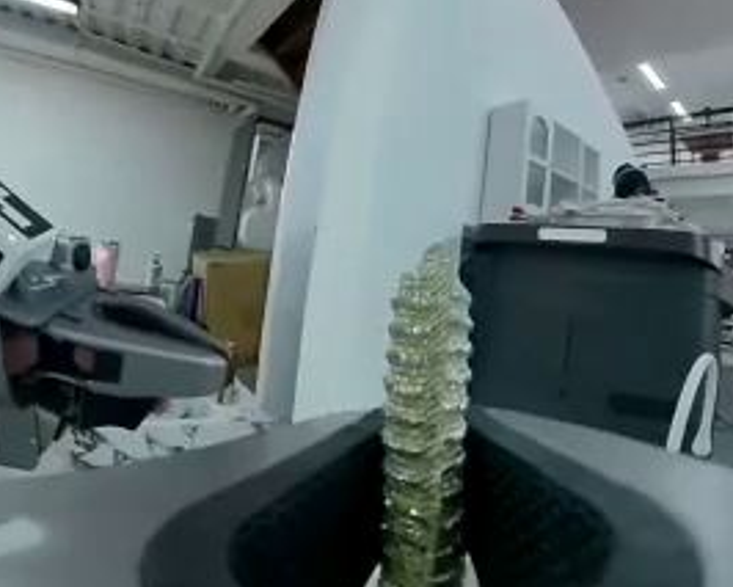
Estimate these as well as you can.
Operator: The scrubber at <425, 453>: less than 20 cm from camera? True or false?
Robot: true
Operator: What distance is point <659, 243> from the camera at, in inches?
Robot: 22.5 in
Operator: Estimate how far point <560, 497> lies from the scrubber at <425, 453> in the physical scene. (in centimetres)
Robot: 3.5 cm
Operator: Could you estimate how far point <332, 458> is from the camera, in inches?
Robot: 3.7 in
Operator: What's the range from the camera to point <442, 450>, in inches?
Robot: 4.0 in
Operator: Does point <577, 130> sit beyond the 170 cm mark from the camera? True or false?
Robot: true
